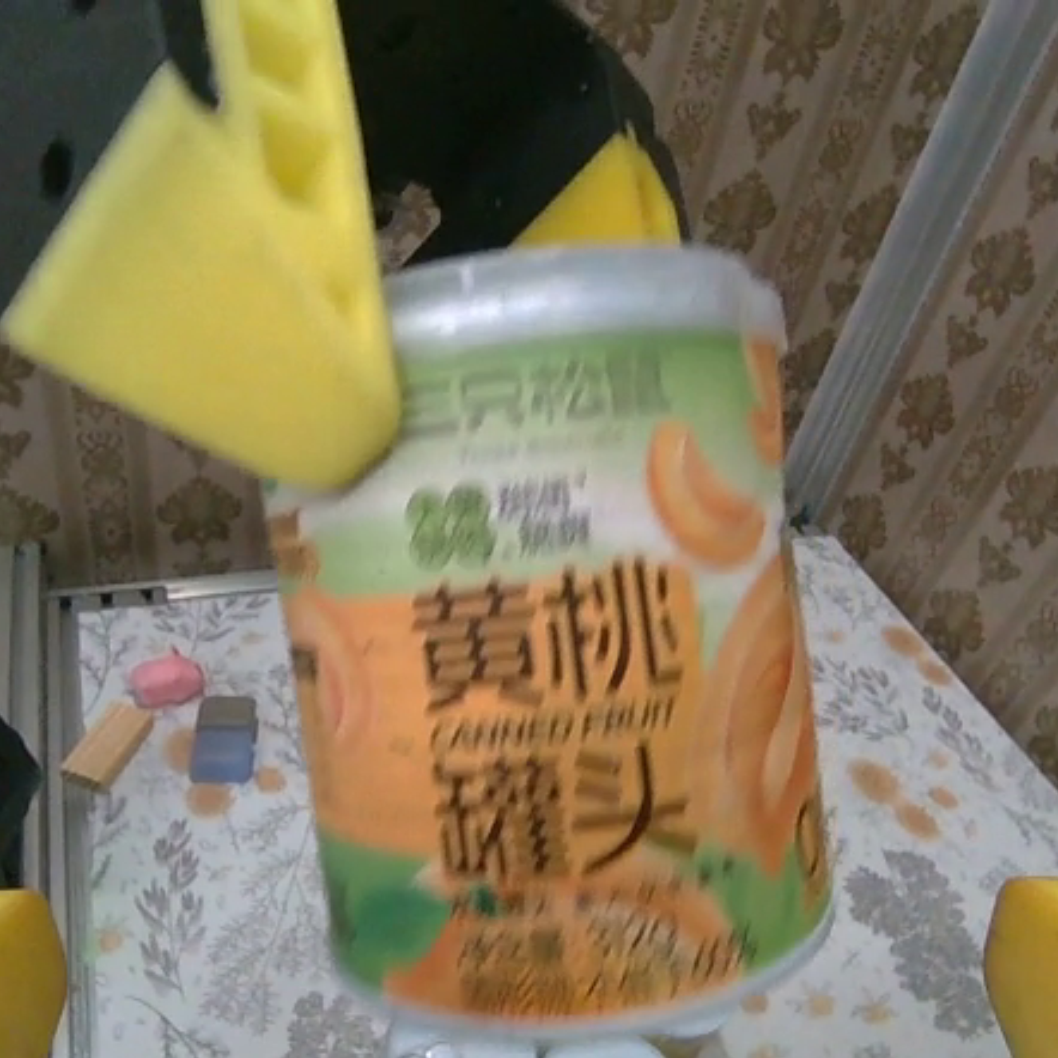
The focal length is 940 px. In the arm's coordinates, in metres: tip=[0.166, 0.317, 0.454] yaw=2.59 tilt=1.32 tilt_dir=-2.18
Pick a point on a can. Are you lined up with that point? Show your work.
Can: pixel (556, 623)
Where the gripper would land, going straight down: (502, 995)
Offset right in the image ≈ 0.000 m
Offset up in the image ≈ 0.025 m
Image right, in the arm's axes = (cos(yaw), sin(yaw)) = (cos(2.59), sin(2.59)) = (-0.852, 0.524)
Image up, in the arm's axes = (-sin(yaw), cos(yaw)) = (-0.524, -0.852)
Move = offset right × image right + offset up × image up = 0.000 × (-0.852, 0.524) + 0.025 × (-0.524, -0.852) = (-0.013, -0.021) m
Target = tip + move = (0.166, 0.317) + (-0.013, -0.021) = (0.153, 0.296) m
Distance to move = √((-0.013)² + (-0.021)²) = 0.025 m
Lined up (within 0.02 m)? 0.025 ≥ 0.02, so no
